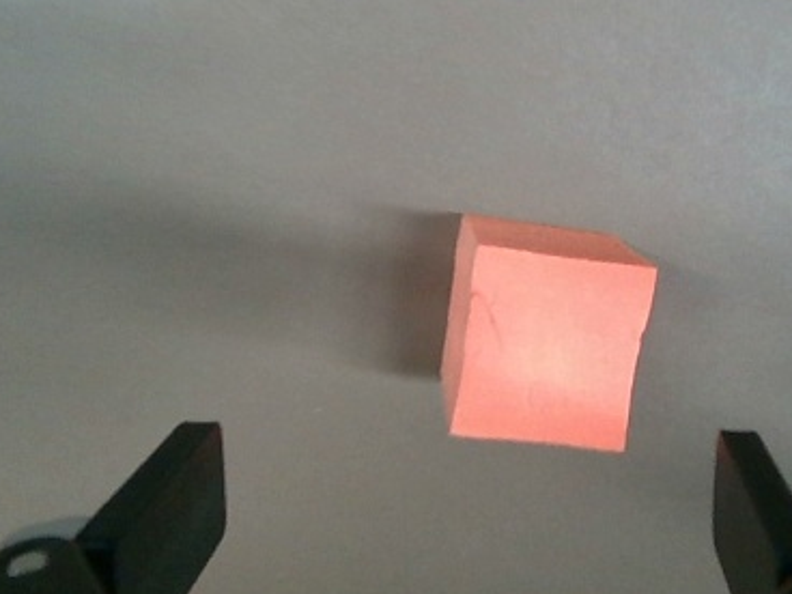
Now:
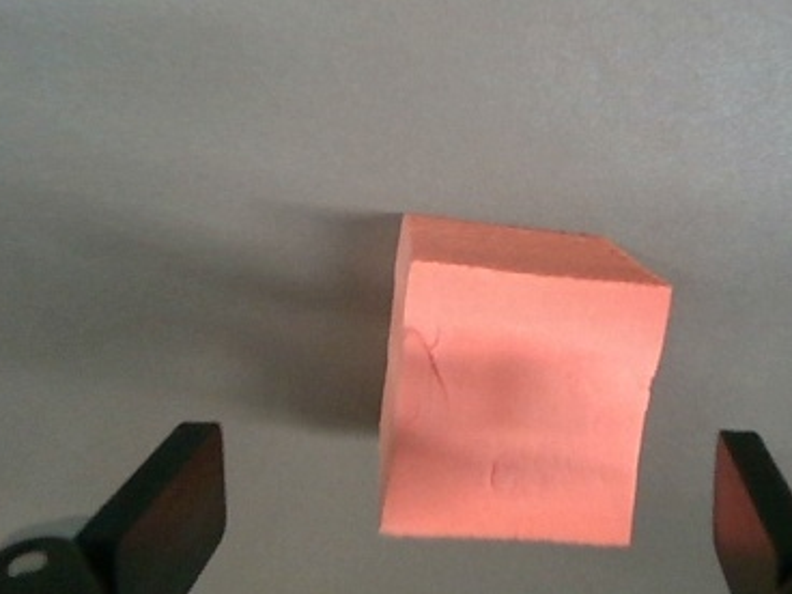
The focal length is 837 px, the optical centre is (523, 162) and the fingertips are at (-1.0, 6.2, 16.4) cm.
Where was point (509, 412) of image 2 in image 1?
[542, 353]
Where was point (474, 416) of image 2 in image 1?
[517, 355]
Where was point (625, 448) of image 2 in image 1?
[622, 382]
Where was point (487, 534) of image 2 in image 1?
[524, 439]
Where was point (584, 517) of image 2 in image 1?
[592, 430]
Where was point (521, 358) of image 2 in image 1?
[550, 315]
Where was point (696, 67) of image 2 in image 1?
[683, 109]
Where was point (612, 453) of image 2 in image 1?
[613, 385]
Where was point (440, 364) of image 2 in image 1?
[495, 317]
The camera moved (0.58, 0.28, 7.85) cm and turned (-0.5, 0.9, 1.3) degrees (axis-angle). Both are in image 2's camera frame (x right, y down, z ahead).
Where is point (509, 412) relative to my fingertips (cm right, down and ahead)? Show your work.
Match in image 1: (542, 353)
Lens distortion: small
Corrected for the turn = (542, 353) rotated by (0.5, -0.9, -1.3) degrees = (533, 345)
Parallax in y = 345 - 412 = -67 px
Pixels from centre = 345 - 162 = 183 px
Depth = (focal length * move down - pixels from centre * move ahead) / parallax = (837 * 0.28 - 183 * 7.85) / (-67) = (234.36 - 1436.55) / (-67) = -1202.19 / (-67) = 17.9 cm
Right of the camera = (x - centre x) * depth / focal length = (509 - 523) * 17.9 / 837 = -0.3 cm
Down from the camera = (y - centre y) * depth / focal length = (412 - 162) * 17.9 / 837 = 5.3 cm
Offset = (right, down, depth) - fingertips = (-0.3, 5.3, 17.9) - (-1.0, 6.2, 16.4) = (0.7, -0.9, 1.5) cm
Would the fingertips close on that exact spot? no
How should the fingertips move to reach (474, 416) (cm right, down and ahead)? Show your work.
Match in image 1: (517, 355)
Lens distortion: small
Corrected for the turn = (517, 355) rotated by (0.5, -0.9, -1.3) degrees = (508, 348)
Parallax in y = 348 - 416 = -68 px
Pixels from centre = 348 - 162 = 186 px
Depth = (focal length * move down - pixels from centre * move ahead) / parallax = (837 * 0.28 - 186 * 7.85) / (-68) = (234.36 - 1460.1) / (-68) = -1225.74 / (-68) = 18.0 cm
Right of the camera = (x - centre x) * depth / focal length = (474 - 523) * 18.0 / 837 = -1.1 cm
Down from the camera = (y - centre y) * depth / focal length = (416 - 162) * 18.0 / 837 = 5.5 cm
Offset = (right, down, depth) - fingertips = (-1.1, 5.5, 18.0) - (-1.0, 6.2, 16.4) = (-0.1, -0.7, 1.6) cm
Would the fingertips close on that exact spot? no
